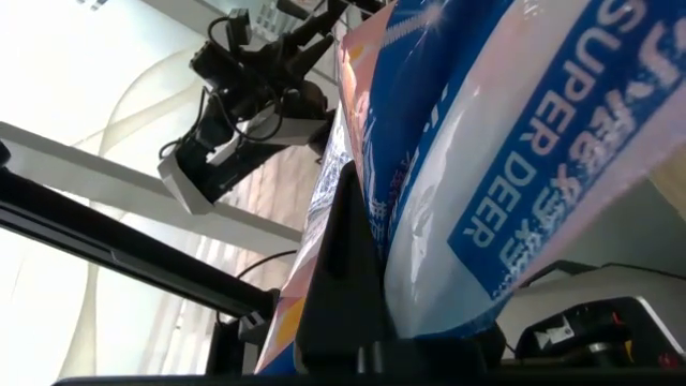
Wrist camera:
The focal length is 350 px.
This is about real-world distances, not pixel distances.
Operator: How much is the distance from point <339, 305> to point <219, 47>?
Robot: 0.505 m
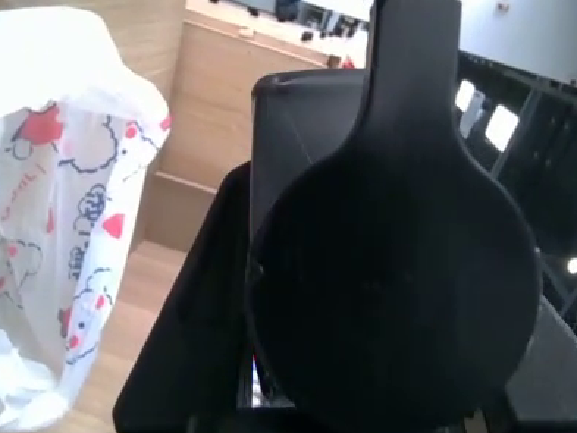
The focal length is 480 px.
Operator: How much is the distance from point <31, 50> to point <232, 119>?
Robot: 0.511 m
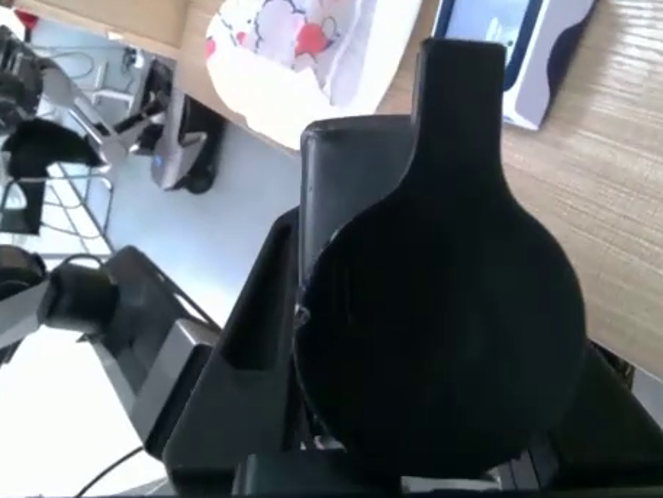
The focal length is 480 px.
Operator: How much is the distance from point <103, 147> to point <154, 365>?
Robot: 1.668 m
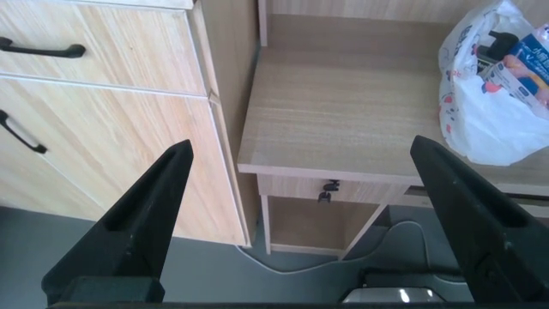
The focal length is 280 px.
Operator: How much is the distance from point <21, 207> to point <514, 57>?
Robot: 1.537 m
